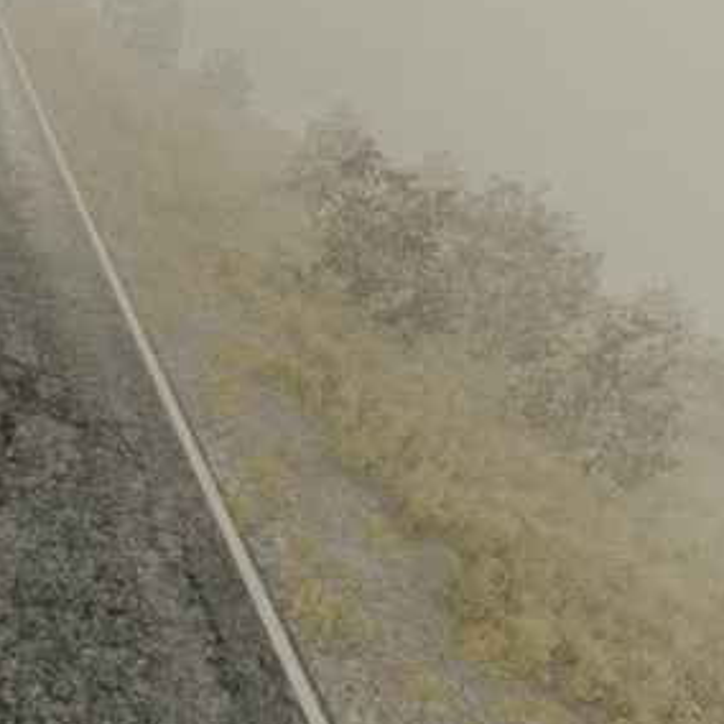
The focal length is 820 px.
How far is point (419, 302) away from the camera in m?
15.3

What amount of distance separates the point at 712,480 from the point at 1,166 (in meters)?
15.0

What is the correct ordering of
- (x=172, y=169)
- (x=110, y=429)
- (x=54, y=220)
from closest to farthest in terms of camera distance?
(x=110, y=429) → (x=54, y=220) → (x=172, y=169)

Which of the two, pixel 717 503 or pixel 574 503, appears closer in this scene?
pixel 574 503

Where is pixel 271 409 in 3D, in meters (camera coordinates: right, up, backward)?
(-1.16, -0.63, -10.40)

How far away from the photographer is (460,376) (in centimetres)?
1476

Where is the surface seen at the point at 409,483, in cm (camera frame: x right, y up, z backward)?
(57, -150, -986)

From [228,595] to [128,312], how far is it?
5.12m

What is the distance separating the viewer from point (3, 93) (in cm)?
1705

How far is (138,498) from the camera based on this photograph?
22.6 ft

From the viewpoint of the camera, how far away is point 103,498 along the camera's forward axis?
6.62 metres

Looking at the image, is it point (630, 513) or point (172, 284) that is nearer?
point (172, 284)

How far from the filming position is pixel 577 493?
1328 centimetres

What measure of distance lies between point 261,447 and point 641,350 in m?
7.31

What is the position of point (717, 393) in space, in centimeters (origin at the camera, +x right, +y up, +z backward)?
(879, -86, -2041)

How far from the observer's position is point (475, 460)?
11.4 m

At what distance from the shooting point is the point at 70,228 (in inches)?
473

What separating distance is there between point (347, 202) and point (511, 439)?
496cm

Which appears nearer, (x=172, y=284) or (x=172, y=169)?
(x=172, y=284)

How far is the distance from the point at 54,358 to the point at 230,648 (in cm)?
391

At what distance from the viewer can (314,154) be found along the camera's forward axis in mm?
22055

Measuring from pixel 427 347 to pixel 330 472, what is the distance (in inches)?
255

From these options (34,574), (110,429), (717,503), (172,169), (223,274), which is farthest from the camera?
(172,169)
